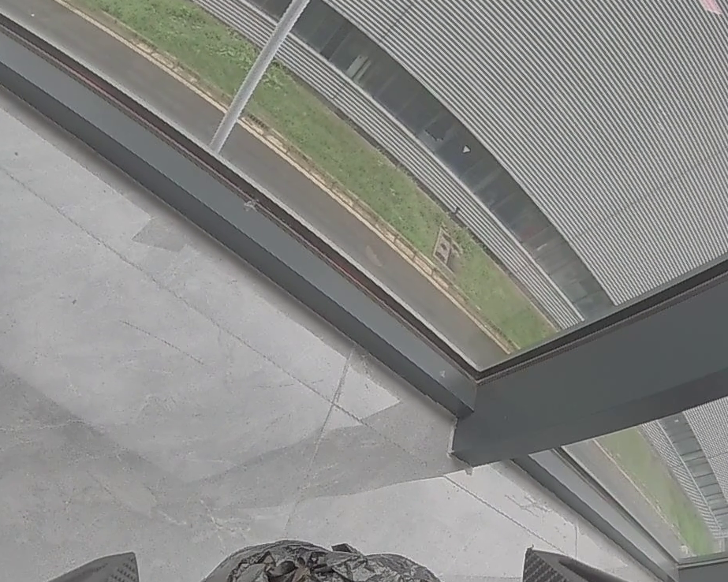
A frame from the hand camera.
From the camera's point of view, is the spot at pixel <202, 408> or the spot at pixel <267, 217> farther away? the spot at pixel <267, 217>
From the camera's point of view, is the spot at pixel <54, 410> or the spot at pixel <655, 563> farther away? the spot at pixel <655, 563>
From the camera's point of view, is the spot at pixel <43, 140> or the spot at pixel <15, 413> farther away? the spot at pixel <43, 140>
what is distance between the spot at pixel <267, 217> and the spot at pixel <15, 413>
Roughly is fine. 43 centimetres
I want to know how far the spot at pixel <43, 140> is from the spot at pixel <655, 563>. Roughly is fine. 192 centimetres
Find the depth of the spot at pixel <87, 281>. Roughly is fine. 43 centimetres
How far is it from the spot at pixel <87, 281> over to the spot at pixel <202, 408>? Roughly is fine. 21 centimetres
